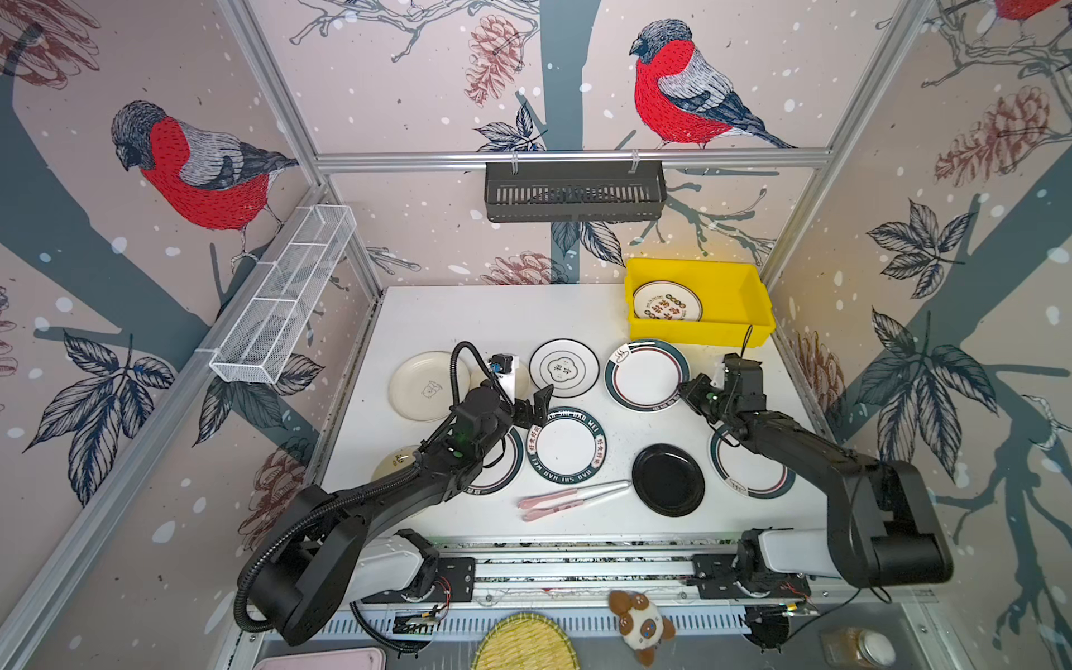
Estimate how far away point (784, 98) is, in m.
0.892
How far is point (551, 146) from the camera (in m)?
0.978
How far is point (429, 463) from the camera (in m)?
0.599
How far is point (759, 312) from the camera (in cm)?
109.9
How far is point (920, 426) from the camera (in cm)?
73.3
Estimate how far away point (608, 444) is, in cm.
90.9
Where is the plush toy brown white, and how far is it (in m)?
(640, 625), 0.671 m
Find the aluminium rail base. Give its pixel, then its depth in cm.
(574, 580), 75.4 cm
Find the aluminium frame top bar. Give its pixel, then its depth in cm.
(482, 164), 94.4 cm
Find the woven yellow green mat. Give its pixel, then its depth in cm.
(520, 635), 68.1 cm
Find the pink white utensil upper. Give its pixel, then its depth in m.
(524, 503), 0.821 m
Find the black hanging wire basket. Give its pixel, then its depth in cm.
(516, 196), 96.7 cm
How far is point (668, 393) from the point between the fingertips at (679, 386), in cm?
3.2
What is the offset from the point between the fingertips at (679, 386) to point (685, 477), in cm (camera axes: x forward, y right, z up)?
-6.9, -0.8, -18.4
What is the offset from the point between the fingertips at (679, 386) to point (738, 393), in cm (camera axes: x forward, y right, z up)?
-21.9, 3.4, 2.0
